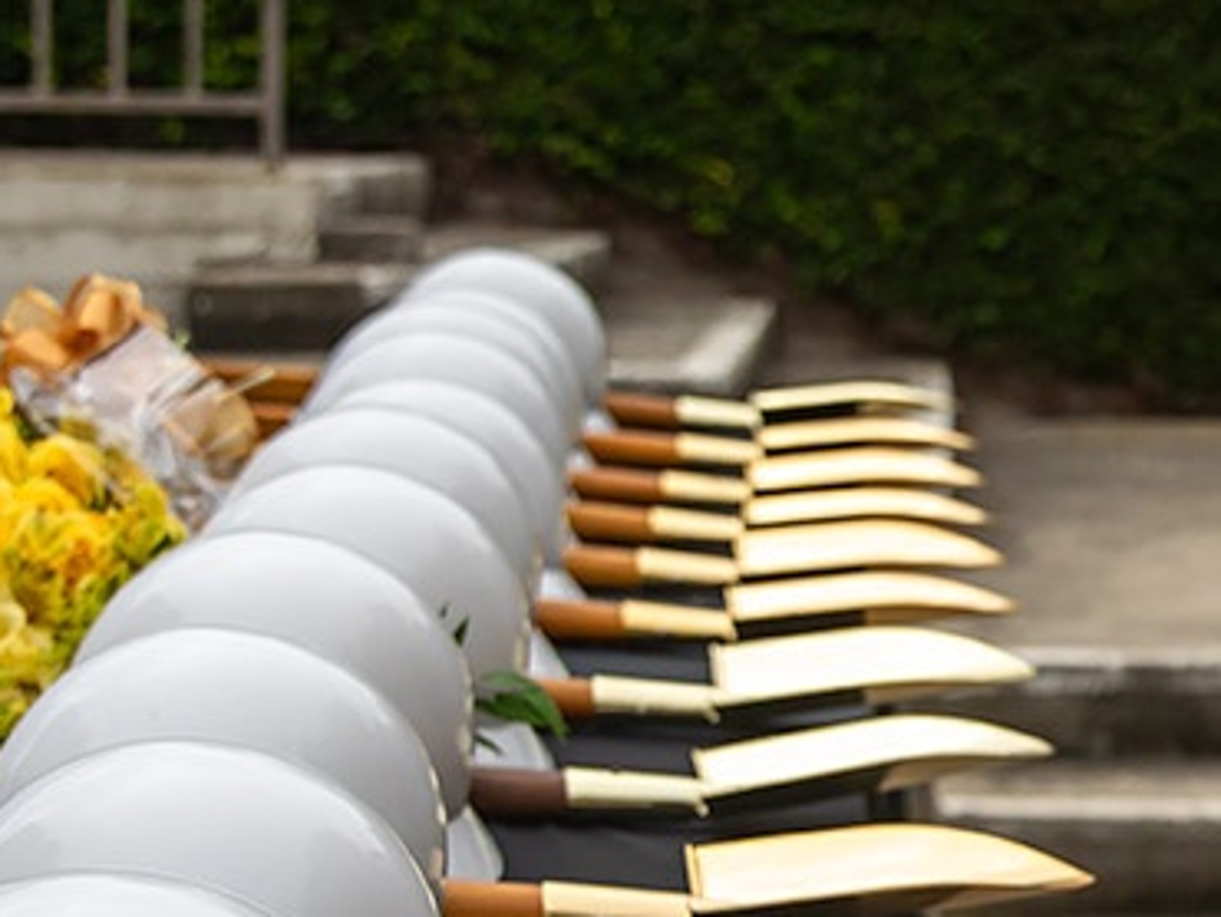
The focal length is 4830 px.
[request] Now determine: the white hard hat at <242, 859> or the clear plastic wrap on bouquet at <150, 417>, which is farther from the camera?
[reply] the clear plastic wrap on bouquet
